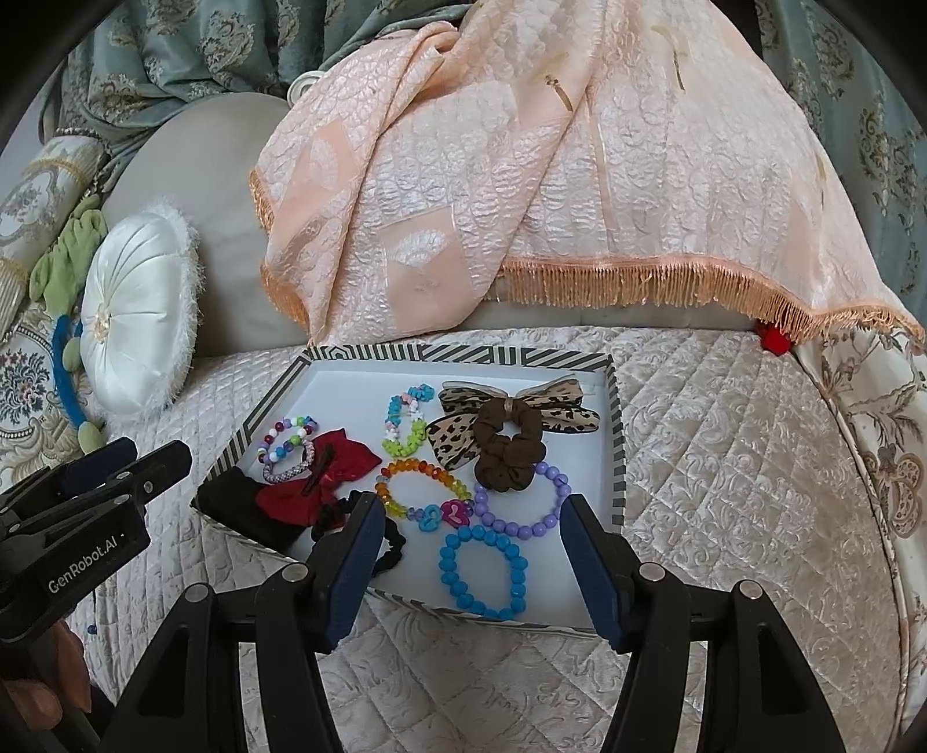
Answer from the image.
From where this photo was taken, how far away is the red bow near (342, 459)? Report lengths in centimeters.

I'd estimate 27.9 centimeters.

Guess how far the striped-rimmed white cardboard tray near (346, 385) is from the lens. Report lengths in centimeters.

Close to 37.4 centimeters.

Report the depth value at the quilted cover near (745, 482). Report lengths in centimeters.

The quilted cover near (745, 482) sits about 21.7 centimeters away.

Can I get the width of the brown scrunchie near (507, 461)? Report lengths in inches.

1.8 inches or so.

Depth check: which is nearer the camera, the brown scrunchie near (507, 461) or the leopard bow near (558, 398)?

The brown scrunchie, it seems.

